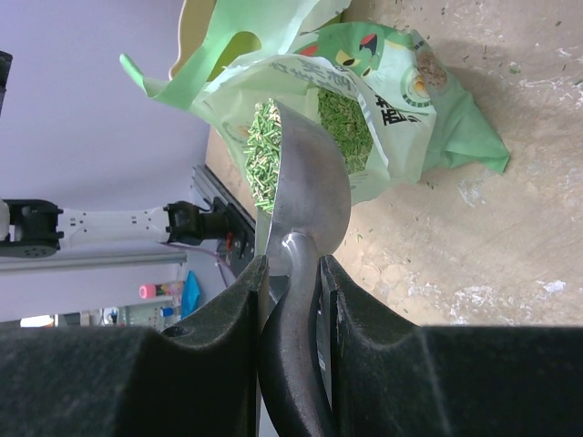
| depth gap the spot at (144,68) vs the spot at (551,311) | 567 mm. |
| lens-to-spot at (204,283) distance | 1004 mm. |
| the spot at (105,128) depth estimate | 883 mm. |
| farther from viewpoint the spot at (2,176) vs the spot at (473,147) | The spot at (2,176). |
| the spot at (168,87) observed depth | 234 mm. |
